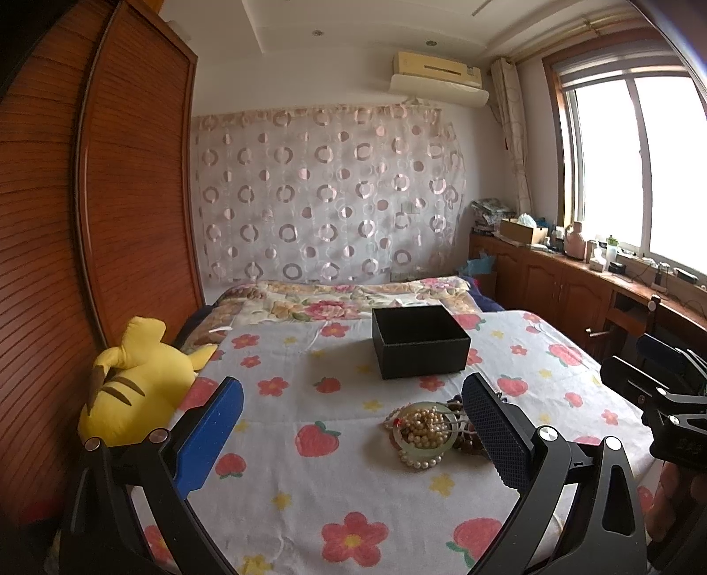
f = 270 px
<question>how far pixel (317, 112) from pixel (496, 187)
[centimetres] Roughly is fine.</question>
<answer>Close to 173 centimeters.</answer>
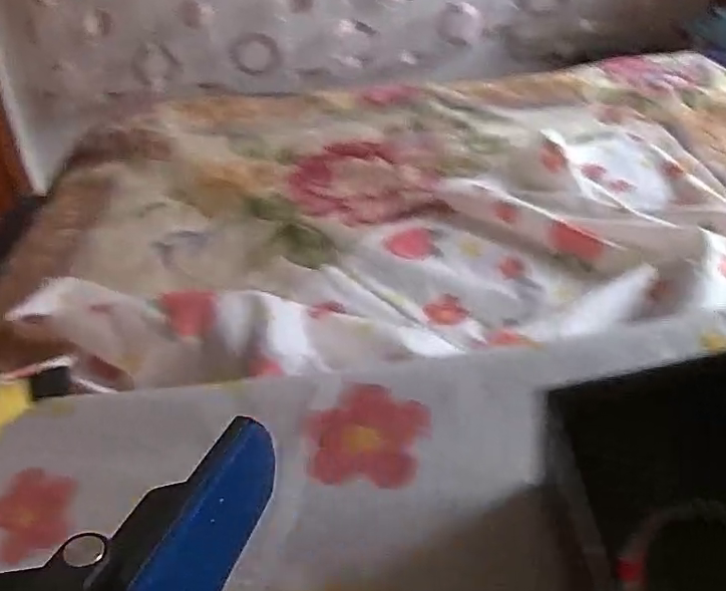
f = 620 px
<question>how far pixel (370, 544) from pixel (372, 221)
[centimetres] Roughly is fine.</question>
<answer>Close to 68 centimeters.</answer>
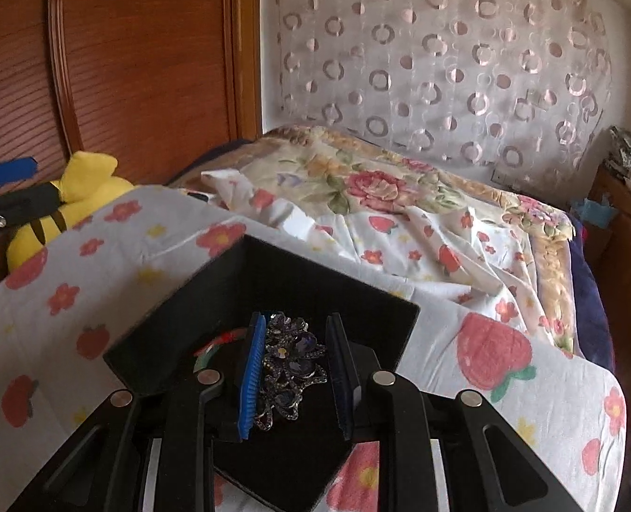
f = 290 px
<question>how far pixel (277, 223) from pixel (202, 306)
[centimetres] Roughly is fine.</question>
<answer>Close to 45 centimeters.</answer>
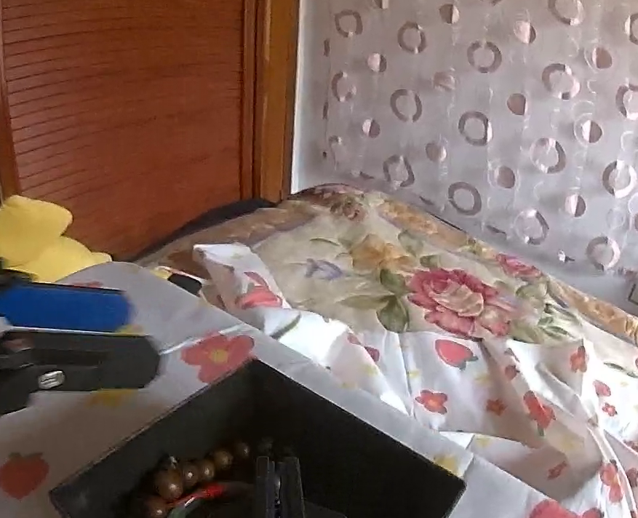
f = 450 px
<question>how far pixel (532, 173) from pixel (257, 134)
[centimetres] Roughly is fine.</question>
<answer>Close to 114 centimeters.</answer>
